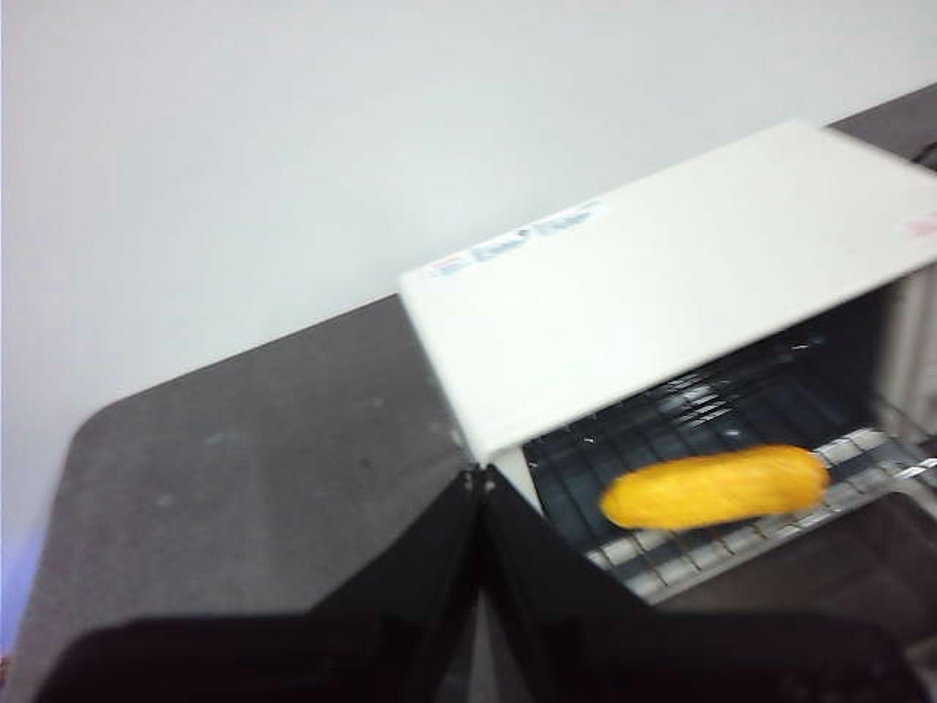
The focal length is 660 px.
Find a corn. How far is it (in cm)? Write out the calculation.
Location: (694, 491)
Edges: (600, 507), (824, 470)
Apparent size = √((824 − 600)² + (507 − 470)²) = 227 px
True size ≈ 13.8 cm
Depth = focal length × true size / apparent size = 660 × 13.8 / 227 = 40.1 cm
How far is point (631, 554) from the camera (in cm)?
48.7
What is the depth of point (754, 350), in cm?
58.2
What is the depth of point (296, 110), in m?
0.697
